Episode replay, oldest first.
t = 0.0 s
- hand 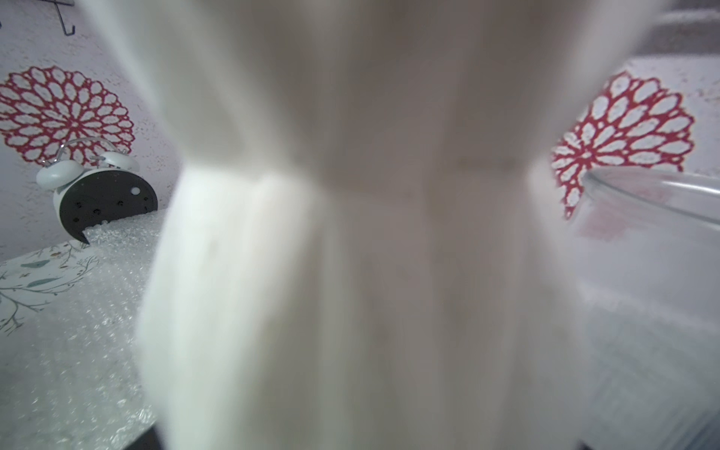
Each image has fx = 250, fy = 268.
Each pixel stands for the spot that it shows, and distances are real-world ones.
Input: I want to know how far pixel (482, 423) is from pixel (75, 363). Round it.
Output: 36 cm
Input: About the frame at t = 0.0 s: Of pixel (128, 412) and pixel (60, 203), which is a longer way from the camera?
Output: Pixel (60, 203)
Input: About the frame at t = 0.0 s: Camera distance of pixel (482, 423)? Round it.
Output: 6 cm
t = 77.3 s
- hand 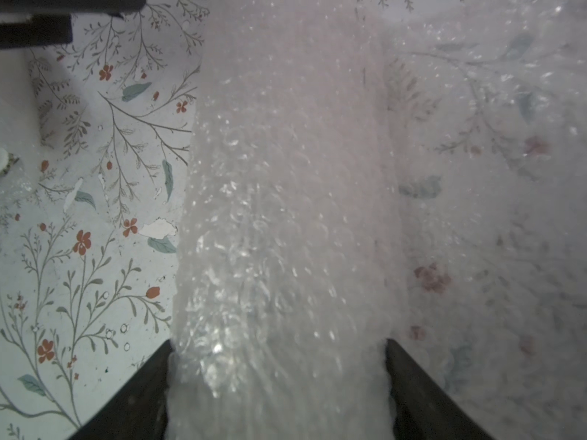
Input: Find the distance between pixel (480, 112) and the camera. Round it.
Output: 16 cm
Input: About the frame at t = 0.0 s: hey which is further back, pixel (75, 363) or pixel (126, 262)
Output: Pixel (126, 262)
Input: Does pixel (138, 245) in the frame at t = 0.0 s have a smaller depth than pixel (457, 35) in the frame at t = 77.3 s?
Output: No
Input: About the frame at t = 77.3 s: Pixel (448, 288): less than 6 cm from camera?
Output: No
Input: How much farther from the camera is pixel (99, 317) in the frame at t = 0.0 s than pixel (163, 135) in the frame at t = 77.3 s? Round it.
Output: 8 cm
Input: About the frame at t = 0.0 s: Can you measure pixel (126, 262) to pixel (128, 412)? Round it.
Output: 25 cm
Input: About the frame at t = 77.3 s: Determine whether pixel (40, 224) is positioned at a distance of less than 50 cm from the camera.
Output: Yes
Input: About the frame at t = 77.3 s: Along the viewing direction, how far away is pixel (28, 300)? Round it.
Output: 19 cm
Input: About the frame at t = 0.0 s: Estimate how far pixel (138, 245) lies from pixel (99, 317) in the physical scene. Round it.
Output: 16 cm
